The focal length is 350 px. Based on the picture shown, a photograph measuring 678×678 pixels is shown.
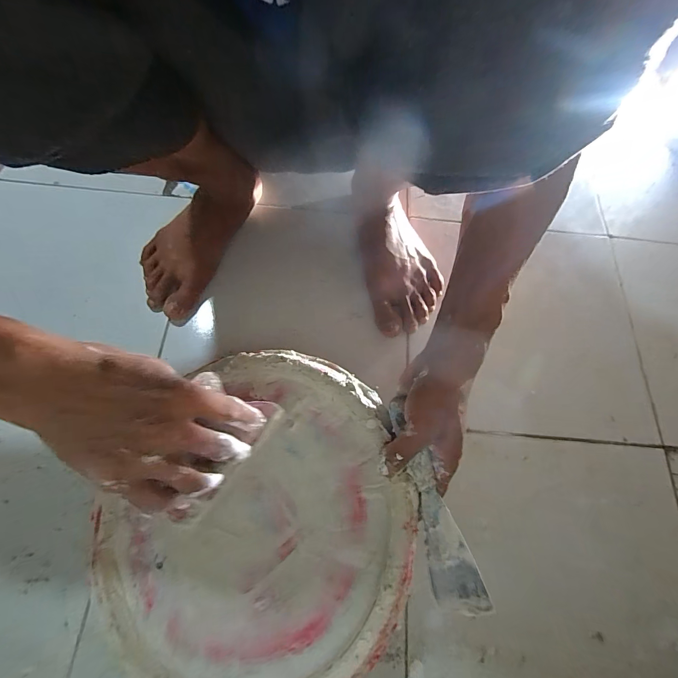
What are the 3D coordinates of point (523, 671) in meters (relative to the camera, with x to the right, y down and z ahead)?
(0.174, 0.315, 0.331)

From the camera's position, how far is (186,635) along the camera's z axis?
306mm

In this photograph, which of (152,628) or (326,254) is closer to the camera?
(152,628)

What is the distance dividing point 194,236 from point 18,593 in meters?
0.406

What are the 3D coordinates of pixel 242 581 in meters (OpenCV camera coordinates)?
(-0.088, 0.221, 0.319)

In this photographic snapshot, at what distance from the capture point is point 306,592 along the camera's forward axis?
1.005 feet

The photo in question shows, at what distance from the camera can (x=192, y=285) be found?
0.443 metres

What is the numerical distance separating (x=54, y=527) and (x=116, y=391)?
0.849ft

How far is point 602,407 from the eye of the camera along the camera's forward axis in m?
0.428

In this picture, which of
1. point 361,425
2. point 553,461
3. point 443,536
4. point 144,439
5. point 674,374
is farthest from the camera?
point 674,374

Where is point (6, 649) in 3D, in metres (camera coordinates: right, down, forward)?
(-0.302, 0.282, 0.318)

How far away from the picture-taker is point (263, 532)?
330 millimetres

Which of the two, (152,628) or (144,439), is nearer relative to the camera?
(144,439)

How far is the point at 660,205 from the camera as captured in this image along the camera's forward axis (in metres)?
0.562

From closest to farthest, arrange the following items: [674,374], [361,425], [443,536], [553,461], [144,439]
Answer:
[144,439], [443,536], [361,425], [553,461], [674,374]

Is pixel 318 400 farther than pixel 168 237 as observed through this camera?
No

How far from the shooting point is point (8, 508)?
0.361 meters

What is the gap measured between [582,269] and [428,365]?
34.3cm

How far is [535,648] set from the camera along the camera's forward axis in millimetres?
338

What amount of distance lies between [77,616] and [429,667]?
1.092 ft

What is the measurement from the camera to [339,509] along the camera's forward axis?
1.075ft

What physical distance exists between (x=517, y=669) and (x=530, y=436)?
0.221 m

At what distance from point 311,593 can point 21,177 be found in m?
0.671
